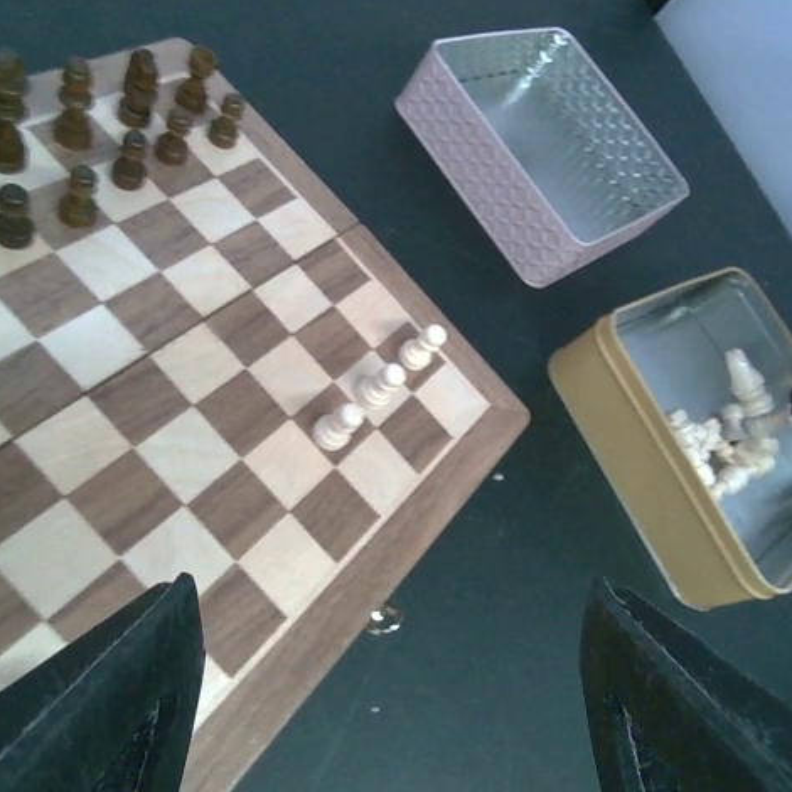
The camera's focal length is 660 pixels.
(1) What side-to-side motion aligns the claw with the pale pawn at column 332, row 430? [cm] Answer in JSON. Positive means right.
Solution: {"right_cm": -2.8}
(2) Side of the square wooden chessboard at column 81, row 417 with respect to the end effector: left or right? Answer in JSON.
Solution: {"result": "left"}
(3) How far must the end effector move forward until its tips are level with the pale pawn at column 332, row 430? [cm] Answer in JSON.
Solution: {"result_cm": 17.9}
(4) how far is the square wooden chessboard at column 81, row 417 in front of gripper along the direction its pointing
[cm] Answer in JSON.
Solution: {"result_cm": 14.9}
